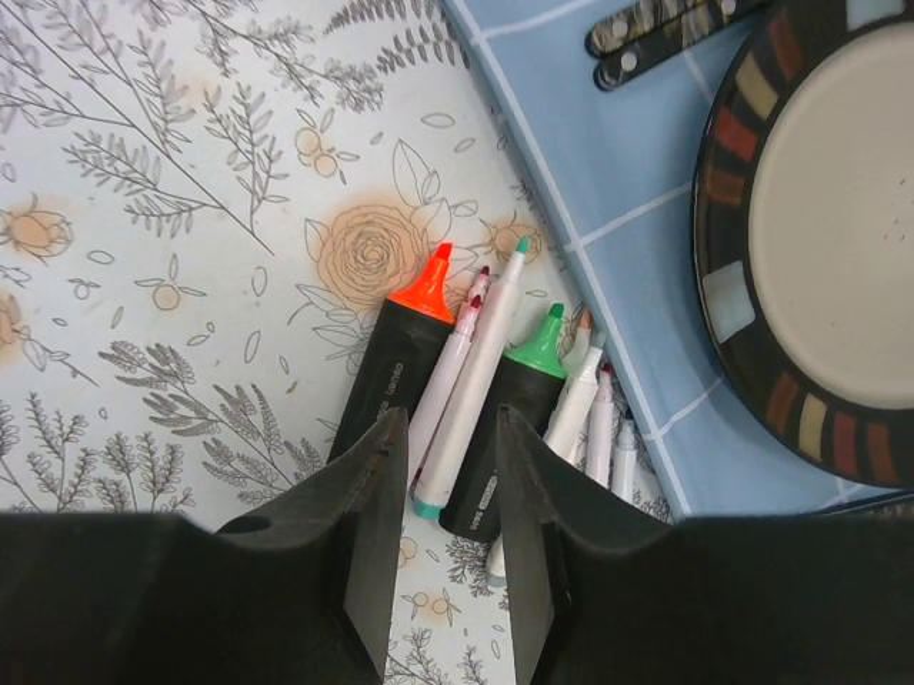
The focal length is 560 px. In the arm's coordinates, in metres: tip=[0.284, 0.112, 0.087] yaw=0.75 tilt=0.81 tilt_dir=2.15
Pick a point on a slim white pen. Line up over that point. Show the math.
Slim white pen: pixel (449, 445)
Going straight down, the gripper lands at: (426, 388)
Offset right in the image ≈ 0.009 m
Offset up in the image ≈ -0.022 m
Image right, in the arm's axes = (cos(yaw), sin(yaw)) = (cos(0.75), sin(0.75)) = (0.732, 0.682)
Image up, in the arm's axes = (-sin(yaw), cos(yaw)) = (-0.682, 0.732)
Move = offset right · image right + offset up · image up = 0.009 · (0.732, 0.682) + (-0.022) · (-0.682, 0.732) = (0.022, -0.010) m
Goal = tip + move = (0.284, 0.112) + (0.022, -0.010) = (0.306, 0.102) m
Distance to move = √(0.022² + (-0.010)²) = 0.024 m
Lined up to begin with (within 0.02 m)? 0.024 ≥ 0.02, so no
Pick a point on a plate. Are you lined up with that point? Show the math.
Plate: pixel (804, 189)
Going straight down, the gripper lands at: (426, 388)
Offset right in the image ≈ 0.156 m
Offset up in the image ≈ 0.078 m
Image right, in the arm's axes = (cos(yaw), sin(yaw)) = (cos(0.75), sin(0.75)) = (0.732, 0.682)
Image up, in the arm's axes = (-sin(yaw), cos(yaw)) = (-0.682, 0.732)
Move = offset right · image right + offset up · image up = 0.156 · (0.732, 0.682) + 0.078 · (-0.682, 0.732) = (0.061, 0.163) m
Goal = tip + move = (0.284, 0.112) + (0.061, 0.163) = (0.345, 0.275) m
Distance to move = √(0.061² + 0.163²) = 0.174 m
Lined up (within 0.02 m)? 0.174 ≥ 0.02, so no
